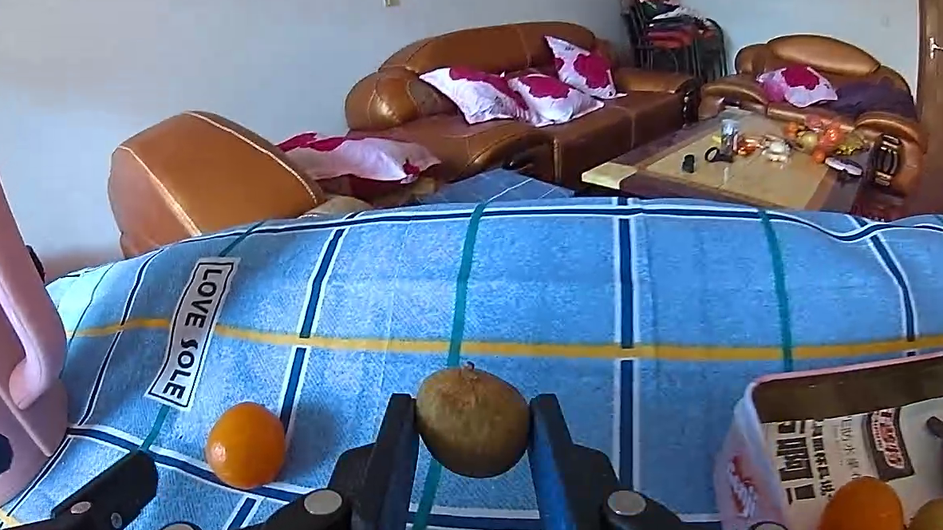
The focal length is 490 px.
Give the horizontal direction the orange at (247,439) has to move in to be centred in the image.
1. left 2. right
2. right
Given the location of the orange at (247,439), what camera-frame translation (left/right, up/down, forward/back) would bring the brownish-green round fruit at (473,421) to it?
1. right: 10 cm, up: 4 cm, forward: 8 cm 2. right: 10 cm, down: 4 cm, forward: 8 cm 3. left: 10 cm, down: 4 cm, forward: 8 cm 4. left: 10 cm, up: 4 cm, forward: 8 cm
3. left: 10 cm, down: 4 cm, forward: 8 cm
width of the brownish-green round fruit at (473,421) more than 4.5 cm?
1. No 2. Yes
1. No
